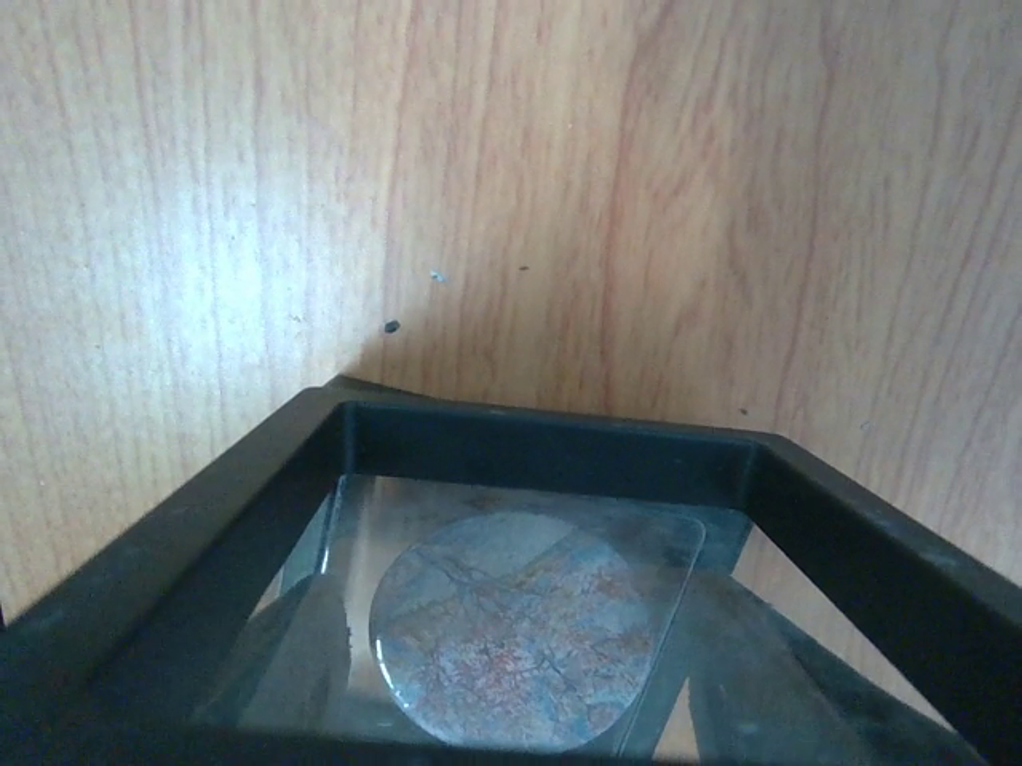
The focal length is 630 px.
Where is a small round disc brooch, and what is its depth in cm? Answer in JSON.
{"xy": [519, 631], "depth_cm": 9.6}
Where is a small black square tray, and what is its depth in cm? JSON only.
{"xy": [543, 436], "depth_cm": 8.5}
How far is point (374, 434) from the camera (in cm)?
8.5
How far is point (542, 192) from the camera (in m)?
0.09
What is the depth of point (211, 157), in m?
0.09
